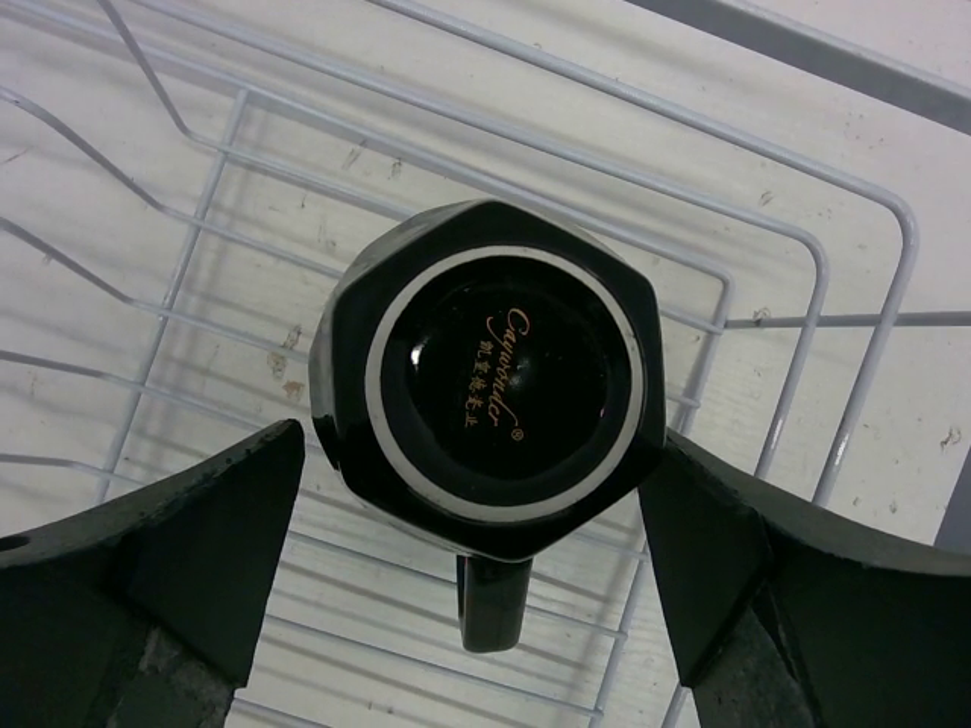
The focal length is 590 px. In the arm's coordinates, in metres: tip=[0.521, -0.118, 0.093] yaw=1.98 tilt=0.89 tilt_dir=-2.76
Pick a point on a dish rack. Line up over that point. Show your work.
Dish rack: pixel (361, 607)
Where the gripper would land: (462, 466)
Error right in the picture ≈ -0.039 m
Error up in the picture ≈ -0.063 m
Picture right, in the arm's axes = (cos(yaw), sin(yaw)) = (cos(1.98), sin(1.98)) = (-0.398, 0.917)
Picture up, in the arm's axes = (-sin(yaw), cos(yaw)) = (-0.917, -0.398)
Move = error right · picture right + error up · picture up = -0.039 · (-0.398, 0.917) + (-0.063) · (-0.917, -0.398) = (0.073, -0.011) m
New position = tip + move = (0.521, -0.118) + (0.073, -0.011) = (0.594, -0.129) m
Distance to move = √(0.073² + (-0.011)²) = 0.074 m
Lined up already (within 0.02 m)? 0.074 ≥ 0.02, so no
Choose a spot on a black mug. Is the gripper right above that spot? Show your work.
Black mug: pixel (487, 372)
Where the gripper would land: (462, 466)
Error right in the picture ≈ 0.005 m
Error up in the picture ≈ 0.022 m
Picture right, in the arm's axes = (cos(yaw), sin(yaw)) = (cos(1.98), sin(1.98)) = (-0.398, 0.917)
Picture up, in the arm's axes = (-sin(yaw), cos(yaw)) = (-0.917, -0.398)
Move = error right · picture right + error up · picture up = 0.005 · (-0.398, 0.917) + 0.022 · (-0.917, -0.398) = (-0.022, -0.004) m
New position = tip + move = (0.521, -0.118) + (-0.022, -0.004) = (0.499, -0.122) m
Distance to move = √((-0.022)² + (-0.004)²) = 0.022 m
Lined up (within 0.02 m)? 0.022 ≥ 0.02, so no
